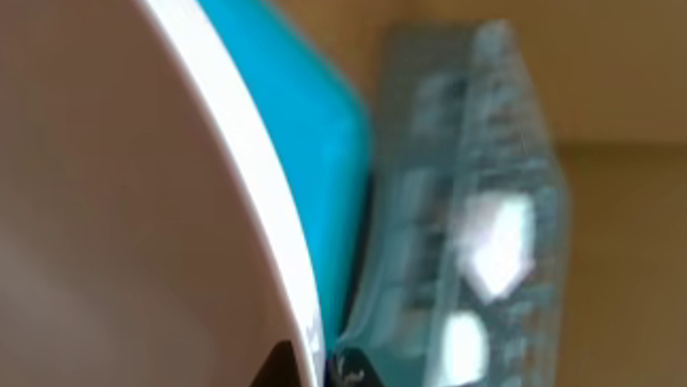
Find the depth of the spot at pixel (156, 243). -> It's 4.2 in away.
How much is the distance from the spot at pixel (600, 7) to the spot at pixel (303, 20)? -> It comes to 18.5 in.
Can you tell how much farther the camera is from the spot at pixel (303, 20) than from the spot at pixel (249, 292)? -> That's about 17.0 in.
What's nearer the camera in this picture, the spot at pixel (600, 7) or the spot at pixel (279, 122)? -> The nearer one is the spot at pixel (279, 122).
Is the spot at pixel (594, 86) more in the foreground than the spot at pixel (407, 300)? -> No
